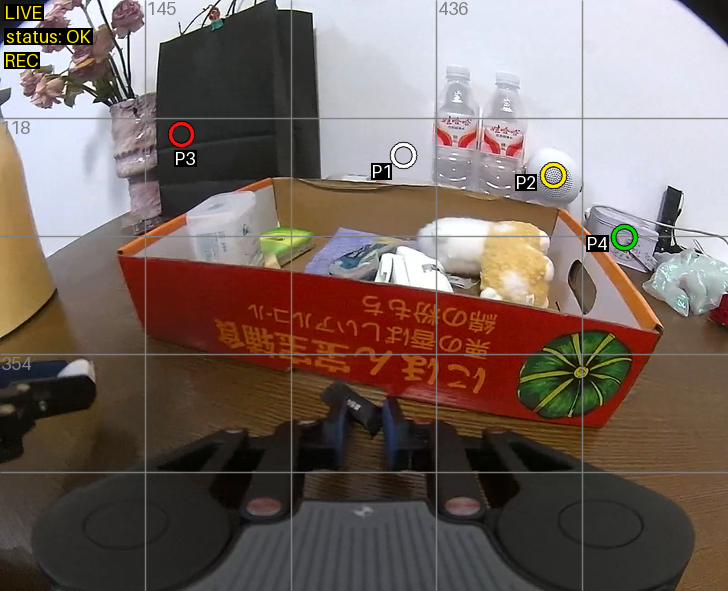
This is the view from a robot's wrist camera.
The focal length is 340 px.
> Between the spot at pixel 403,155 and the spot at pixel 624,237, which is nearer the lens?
the spot at pixel 624,237
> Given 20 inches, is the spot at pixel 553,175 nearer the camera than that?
yes
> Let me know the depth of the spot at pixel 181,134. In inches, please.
Depth: 15.4 inches.
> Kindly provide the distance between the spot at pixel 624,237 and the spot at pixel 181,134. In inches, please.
About 25.6 inches, straight-line.
